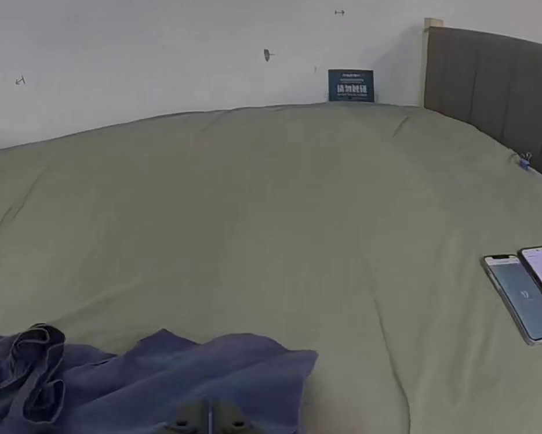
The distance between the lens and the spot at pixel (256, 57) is 111 cm.
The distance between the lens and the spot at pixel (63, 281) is 36 cm.
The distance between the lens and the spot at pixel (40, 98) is 106 cm.
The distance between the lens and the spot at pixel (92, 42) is 99 cm.
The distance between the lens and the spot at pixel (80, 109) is 111 cm.
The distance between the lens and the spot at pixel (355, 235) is 44 cm.
